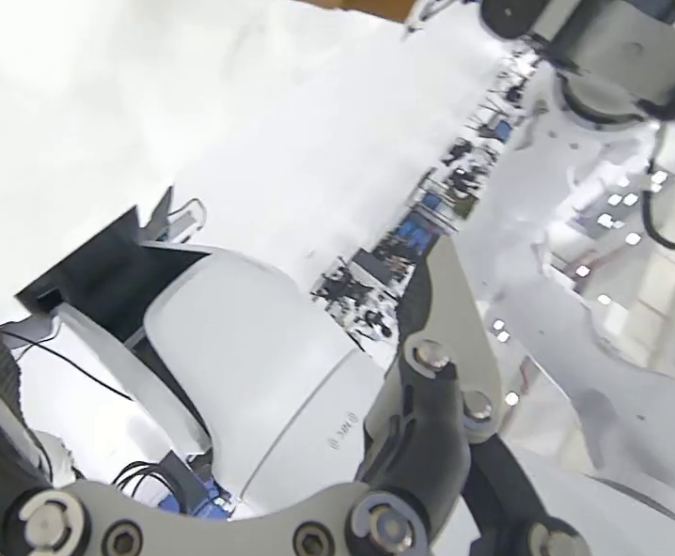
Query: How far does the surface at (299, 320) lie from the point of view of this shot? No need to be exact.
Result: ~50 centimeters.
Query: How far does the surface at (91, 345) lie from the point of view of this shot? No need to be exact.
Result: ~60 centimeters.
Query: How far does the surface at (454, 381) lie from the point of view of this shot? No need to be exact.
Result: ~9 centimeters.
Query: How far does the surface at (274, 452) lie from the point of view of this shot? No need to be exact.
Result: ~45 centimeters.
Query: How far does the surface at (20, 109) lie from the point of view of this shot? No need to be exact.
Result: ~18 centimeters.
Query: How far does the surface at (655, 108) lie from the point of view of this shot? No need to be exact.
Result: ~26 centimeters.
